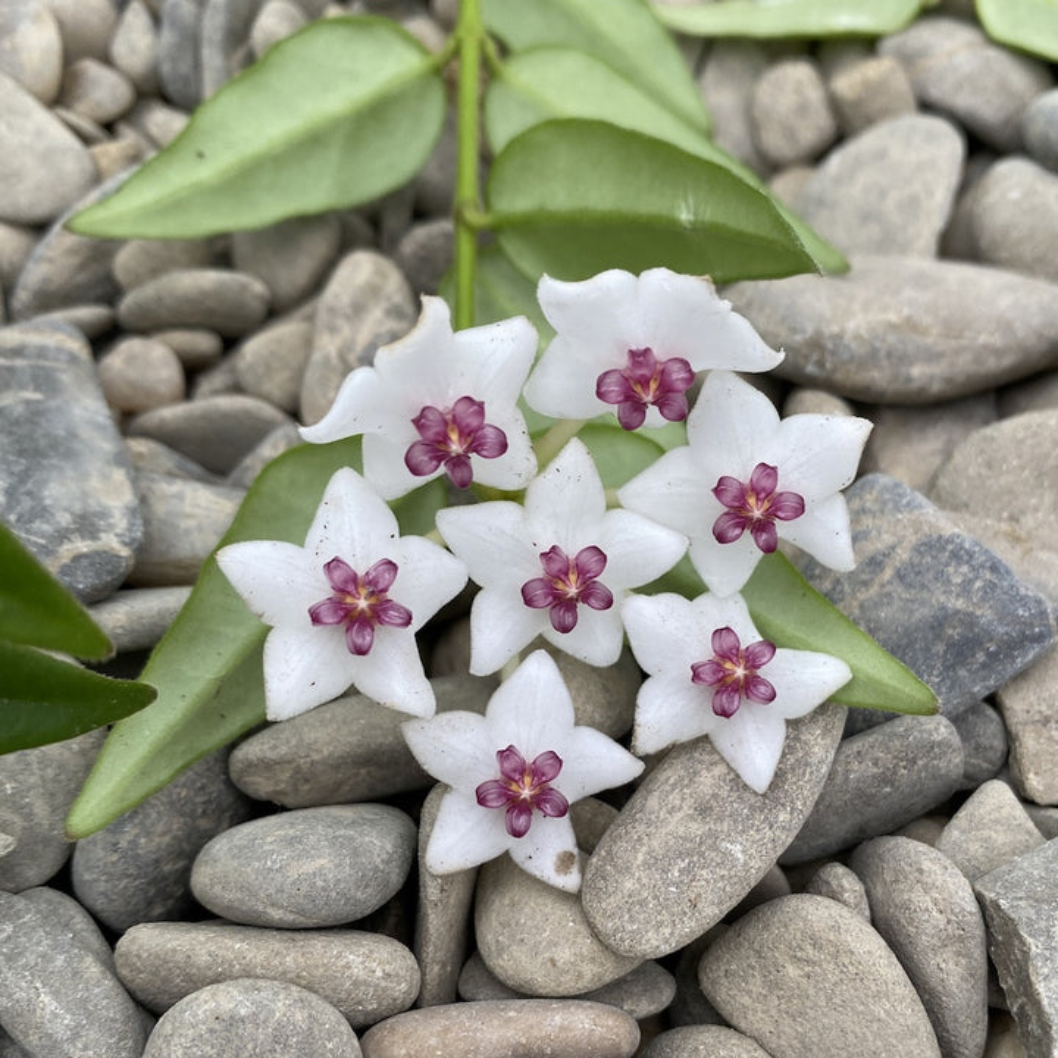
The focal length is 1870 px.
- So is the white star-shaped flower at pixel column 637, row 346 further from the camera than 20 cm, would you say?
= No
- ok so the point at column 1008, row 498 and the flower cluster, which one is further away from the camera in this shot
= point at column 1008, row 498
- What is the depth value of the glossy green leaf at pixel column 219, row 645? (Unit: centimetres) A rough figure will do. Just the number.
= 14
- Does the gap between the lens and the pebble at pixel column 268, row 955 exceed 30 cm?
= No
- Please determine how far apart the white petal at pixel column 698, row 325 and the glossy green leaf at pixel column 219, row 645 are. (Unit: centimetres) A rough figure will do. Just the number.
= 4
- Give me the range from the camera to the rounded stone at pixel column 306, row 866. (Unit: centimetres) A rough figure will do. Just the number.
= 13
